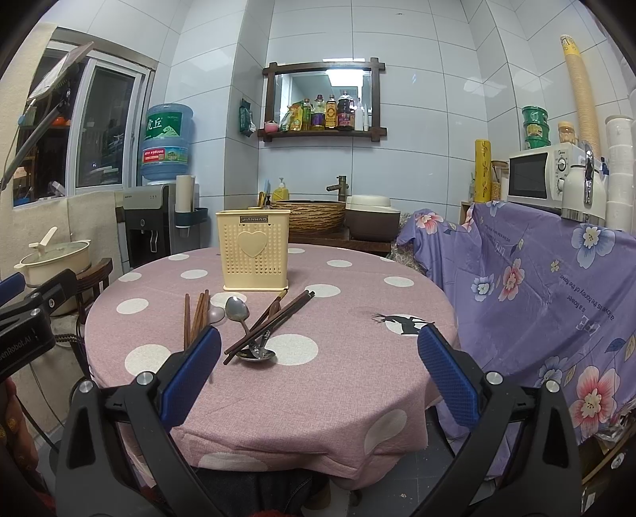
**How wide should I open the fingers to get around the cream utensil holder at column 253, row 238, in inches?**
5.1 inches.

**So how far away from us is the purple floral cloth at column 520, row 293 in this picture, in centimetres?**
58.7 centimetres.

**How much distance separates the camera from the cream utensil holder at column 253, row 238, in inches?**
17.6 inches.

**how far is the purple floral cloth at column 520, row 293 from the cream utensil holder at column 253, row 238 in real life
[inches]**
31.7 inches.

